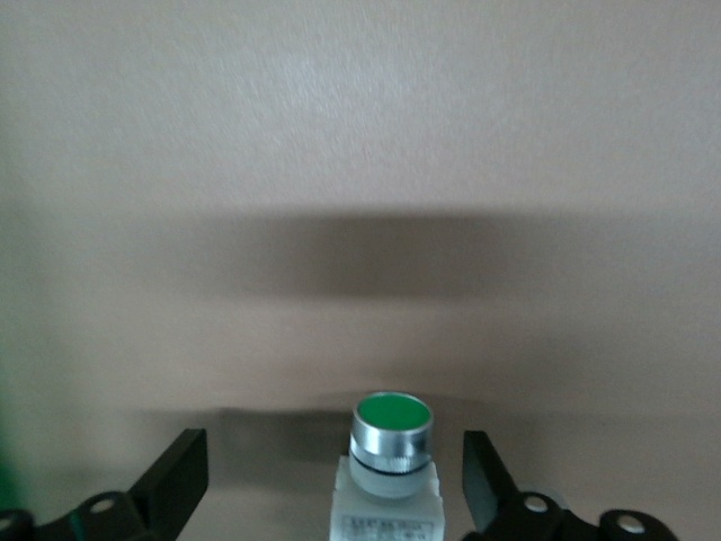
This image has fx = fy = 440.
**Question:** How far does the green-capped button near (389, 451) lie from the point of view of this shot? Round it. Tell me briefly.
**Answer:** The camera is 5 inches from the green-capped button near (389, 451).

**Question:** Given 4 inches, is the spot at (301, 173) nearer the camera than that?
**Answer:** no

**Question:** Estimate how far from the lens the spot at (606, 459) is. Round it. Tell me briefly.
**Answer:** 6 inches from the camera.

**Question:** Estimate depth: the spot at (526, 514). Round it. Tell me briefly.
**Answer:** Somewhere near 4 inches.

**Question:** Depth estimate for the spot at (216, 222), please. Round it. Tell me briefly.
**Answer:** I'd say 6 inches.

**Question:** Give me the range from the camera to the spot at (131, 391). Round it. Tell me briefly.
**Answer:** 6 inches, roughly.

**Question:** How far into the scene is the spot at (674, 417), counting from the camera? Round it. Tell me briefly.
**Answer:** 6 inches or so.

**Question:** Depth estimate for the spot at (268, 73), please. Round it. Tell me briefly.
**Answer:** The depth is 5 inches.

